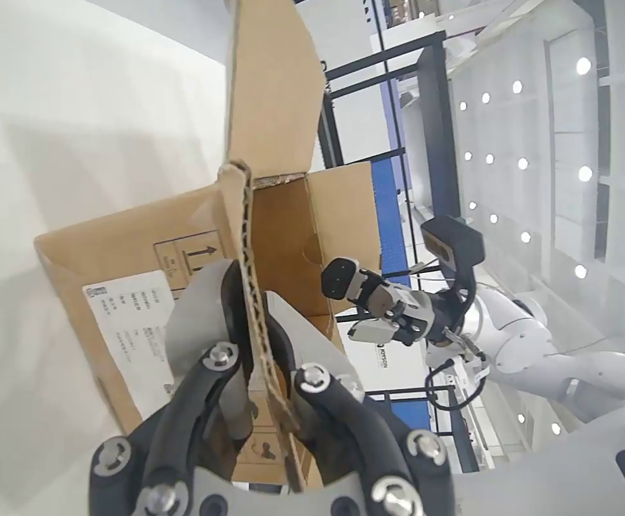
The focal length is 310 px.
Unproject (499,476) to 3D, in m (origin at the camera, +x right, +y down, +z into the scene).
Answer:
(0.288, 0.329, 0.448)

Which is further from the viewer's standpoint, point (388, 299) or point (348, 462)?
point (388, 299)

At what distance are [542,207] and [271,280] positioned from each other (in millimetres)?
6808

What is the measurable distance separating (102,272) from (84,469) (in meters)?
0.151

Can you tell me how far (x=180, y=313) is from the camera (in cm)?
9.8

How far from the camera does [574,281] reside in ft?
16.989

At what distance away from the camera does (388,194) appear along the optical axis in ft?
10.180

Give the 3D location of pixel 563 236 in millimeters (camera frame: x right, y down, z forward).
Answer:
(4208, -353, 5480)

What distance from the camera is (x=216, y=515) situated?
0.177 feet

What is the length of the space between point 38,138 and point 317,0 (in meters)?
3.355

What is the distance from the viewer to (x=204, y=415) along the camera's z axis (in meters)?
0.072

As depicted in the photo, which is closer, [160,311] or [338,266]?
[160,311]

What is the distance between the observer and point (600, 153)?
4.758m

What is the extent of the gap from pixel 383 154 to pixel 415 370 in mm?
2325

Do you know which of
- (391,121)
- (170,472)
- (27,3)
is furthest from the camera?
(391,121)

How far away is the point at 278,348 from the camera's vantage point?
0.340ft

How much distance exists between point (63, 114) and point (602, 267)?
6.244 meters

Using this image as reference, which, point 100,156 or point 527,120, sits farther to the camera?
point 527,120

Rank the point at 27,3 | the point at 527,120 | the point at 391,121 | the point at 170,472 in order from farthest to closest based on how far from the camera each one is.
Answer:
1. the point at 527,120
2. the point at 391,121
3. the point at 27,3
4. the point at 170,472

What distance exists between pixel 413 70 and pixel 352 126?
72.79 inches

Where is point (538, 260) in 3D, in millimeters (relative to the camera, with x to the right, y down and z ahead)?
(4056, 42, 5832)

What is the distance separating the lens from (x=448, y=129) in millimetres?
909

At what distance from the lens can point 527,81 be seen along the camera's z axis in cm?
563.9
